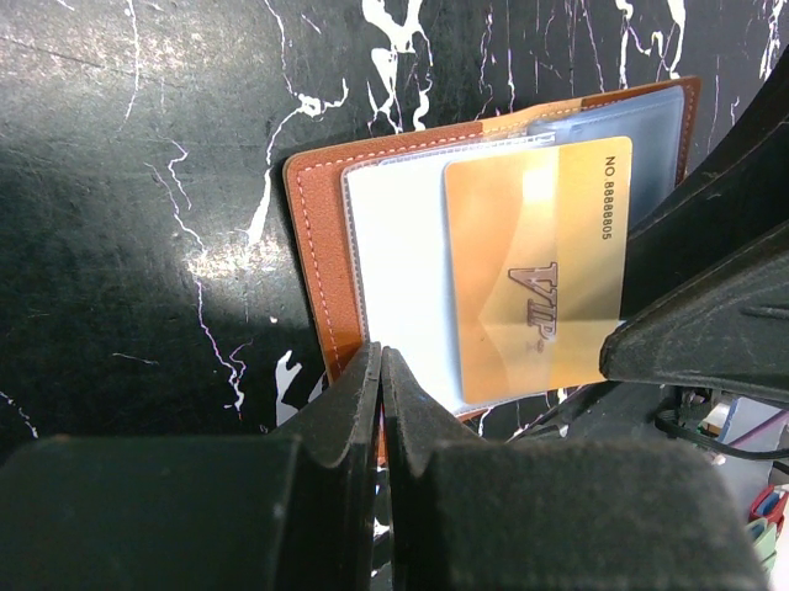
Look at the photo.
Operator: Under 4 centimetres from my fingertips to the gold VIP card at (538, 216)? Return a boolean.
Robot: False
